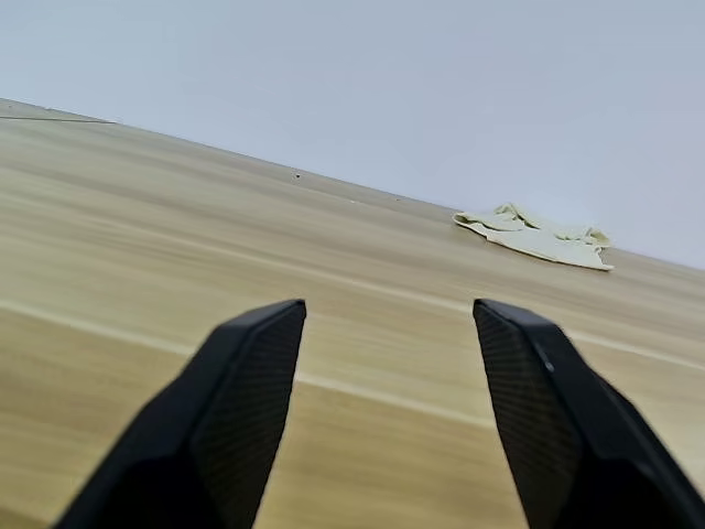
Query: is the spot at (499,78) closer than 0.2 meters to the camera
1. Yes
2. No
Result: 2.
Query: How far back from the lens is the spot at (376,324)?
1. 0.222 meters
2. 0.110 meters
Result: 1.
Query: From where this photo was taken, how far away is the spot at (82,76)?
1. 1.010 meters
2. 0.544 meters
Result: 2.
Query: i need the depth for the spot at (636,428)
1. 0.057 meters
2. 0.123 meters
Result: 1.
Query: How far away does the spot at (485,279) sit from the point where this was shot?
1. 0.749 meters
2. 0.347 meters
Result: 2.
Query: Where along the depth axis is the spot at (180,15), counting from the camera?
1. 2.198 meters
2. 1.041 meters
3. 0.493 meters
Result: 3.
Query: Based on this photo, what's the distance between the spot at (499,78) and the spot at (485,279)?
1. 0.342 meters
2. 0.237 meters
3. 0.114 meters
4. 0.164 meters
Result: 1.
